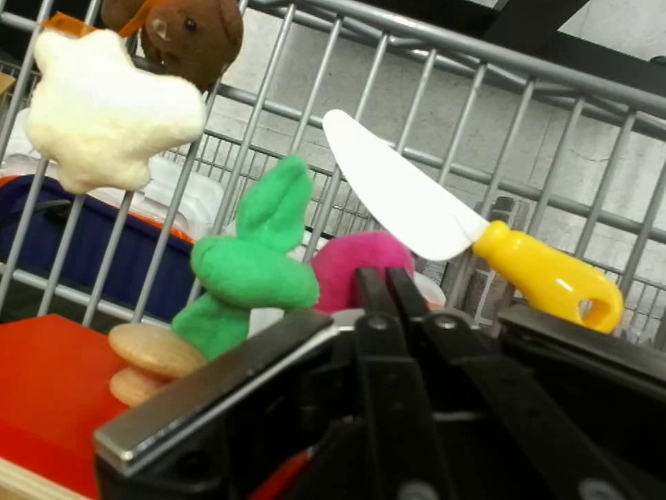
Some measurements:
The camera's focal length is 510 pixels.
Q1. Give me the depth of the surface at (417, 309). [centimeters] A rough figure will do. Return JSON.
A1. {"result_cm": 14}

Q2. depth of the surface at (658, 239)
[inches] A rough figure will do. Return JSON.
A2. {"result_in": 8}

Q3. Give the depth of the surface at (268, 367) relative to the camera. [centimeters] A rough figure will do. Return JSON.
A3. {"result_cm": 10}

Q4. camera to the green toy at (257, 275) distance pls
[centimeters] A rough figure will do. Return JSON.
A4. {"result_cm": 16}

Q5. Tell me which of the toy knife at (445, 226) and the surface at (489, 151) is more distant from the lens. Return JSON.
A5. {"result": "surface at (489, 151)"}

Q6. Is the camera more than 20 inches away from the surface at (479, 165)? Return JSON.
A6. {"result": true}

